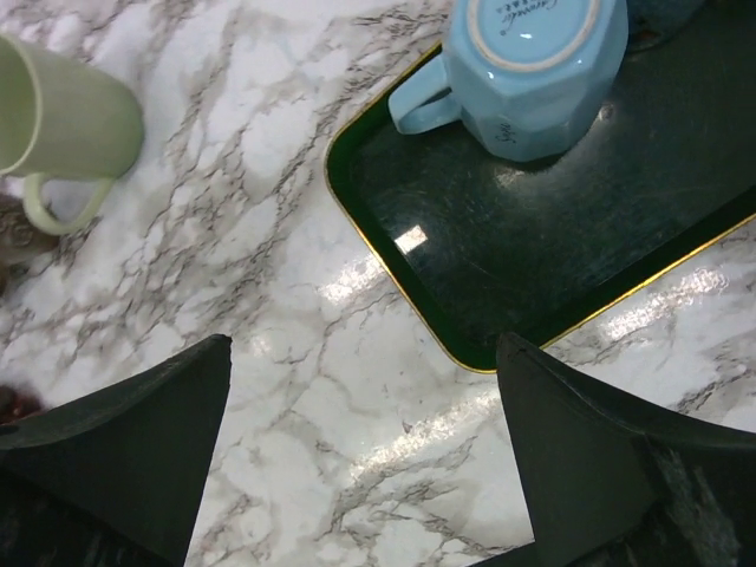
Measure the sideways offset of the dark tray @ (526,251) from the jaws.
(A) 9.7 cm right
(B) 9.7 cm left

A

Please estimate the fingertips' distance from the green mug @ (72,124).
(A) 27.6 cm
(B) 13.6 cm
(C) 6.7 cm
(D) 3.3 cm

A

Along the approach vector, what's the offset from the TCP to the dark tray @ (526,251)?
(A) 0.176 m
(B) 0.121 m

B

